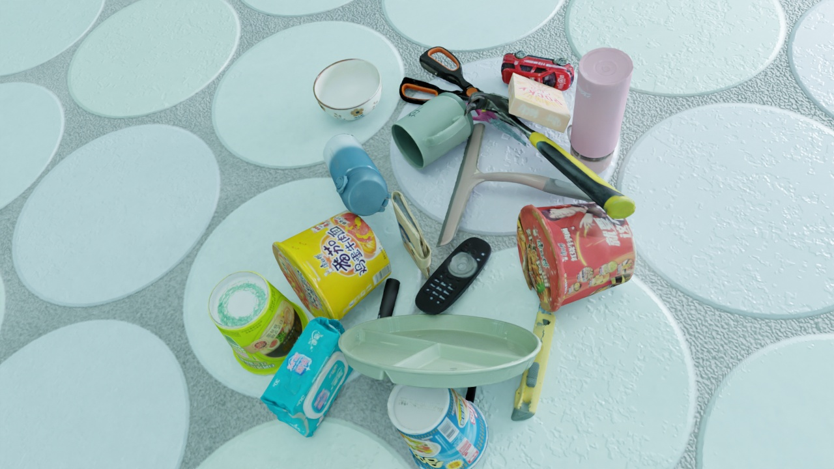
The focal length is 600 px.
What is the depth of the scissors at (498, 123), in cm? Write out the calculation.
Opposite edges: (469, 112), (522, 137)
Physical span across the view ≈ 9.1 cm
Span in pixels = √((522 − 469)² + (137 − 112)²) = 59 px
Depth = focal length × physical span / span in pixels = 600 × 9.1 / 59 = 92.5 cm
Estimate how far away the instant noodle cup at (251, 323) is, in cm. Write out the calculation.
Opposite edges: (213, 288), (288, 352)
Physical span across the view ≈ 12.8 cm
Span in pixels = √((288 − 213)² + (352 − 288)²) = 99 px
Depth = focal length × physical span / span in pixels = 600 × 12.8 / 99 = 77.6 cm
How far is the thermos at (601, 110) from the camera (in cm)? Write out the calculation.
Opposite edges: (609, 47), (586, 166)
Physical span across the view ≈ 16.5 cm
Span in pixels = √((609 − 586)² + (166 − 47)²) = 121 px
Depth = focal length × physical span / span in pixels = 600 × 16.5 / 121 = 81.8 cm
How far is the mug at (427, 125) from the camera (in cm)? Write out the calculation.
Opposite edges: (397, 148), (466, 103)
Physical span across the view ≈ 12.4 cm
Span in pixels = √((466 − 397)² + (148 − 103)²) = 82 px
Depth = focal length × physical span / span in pixels = 600 × 12.4 / 82 = 90.7 cm
